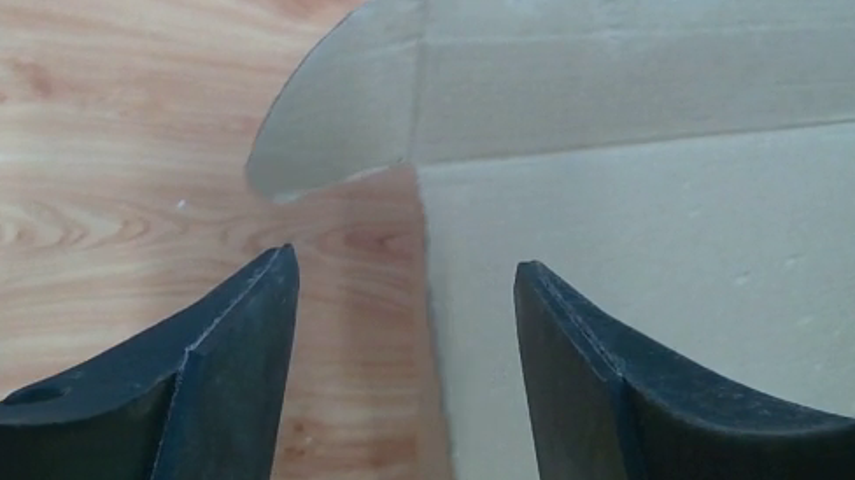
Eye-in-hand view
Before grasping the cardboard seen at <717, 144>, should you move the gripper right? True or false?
True.
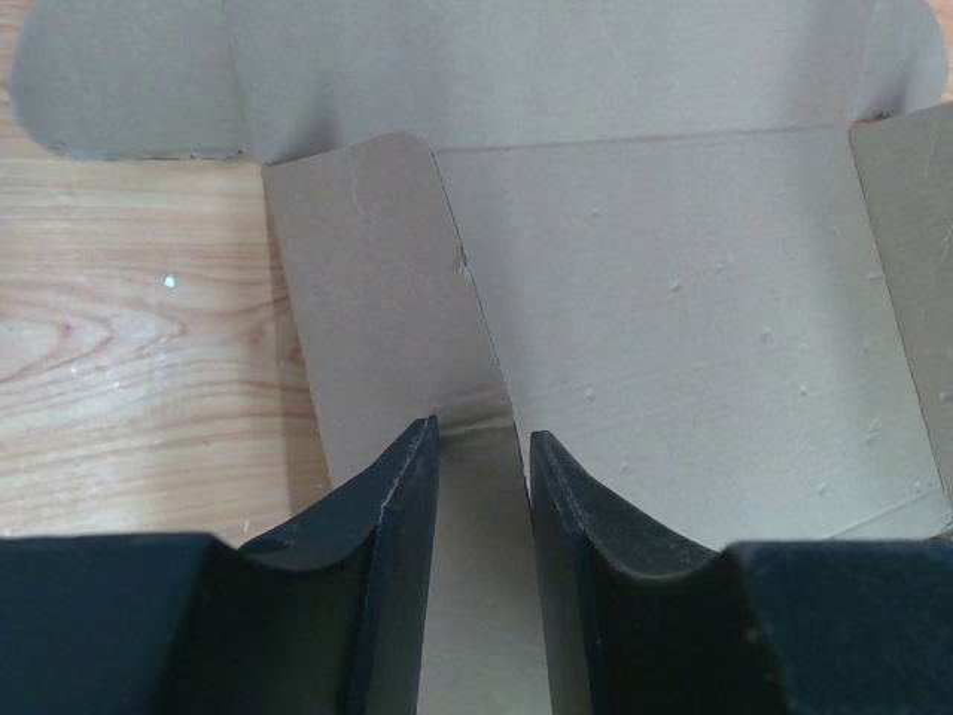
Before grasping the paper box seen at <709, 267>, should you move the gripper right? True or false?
True.
